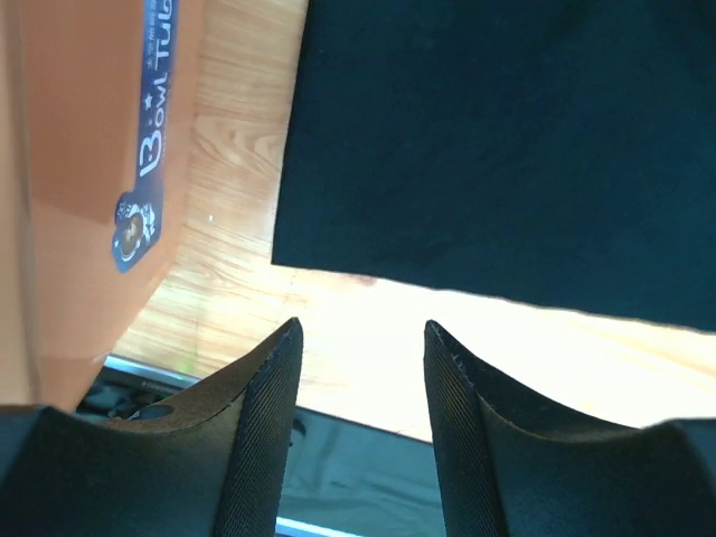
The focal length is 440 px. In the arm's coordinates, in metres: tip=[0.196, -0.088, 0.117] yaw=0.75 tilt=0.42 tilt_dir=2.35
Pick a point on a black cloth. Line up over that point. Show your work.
Black cloth: at (516, 150)
Where the gripper would land: (366, 225)
Error right in the picture: about 0.078 m
Error up in the picture: about 0.044 m
Picture right, in the arm's axes = (cos(yaw), sin(yaw)) = (cos(0.75), sin(0.75)) = (0.732, 0.682)
Picture up, in the arm's axes = (-sin(yaw), cos(yaw)) = (-0.682, 0.732)
Move = error right * picture right + error up * picture up = 0.078 * (0.732, 0.682) + 0.044 * (-0.682, 0.732) = (0.027, 0.085) m
Goal = tip + move = (0.196, -0.088) + (0.027, 0.085) = (0.223, -0.003) m
Distance to move = sqrt(0.027^2 + 0.085^2) = 0.089 m
Lined up before the move (within 0.02 m)? 0.089 >= 0.02, so no
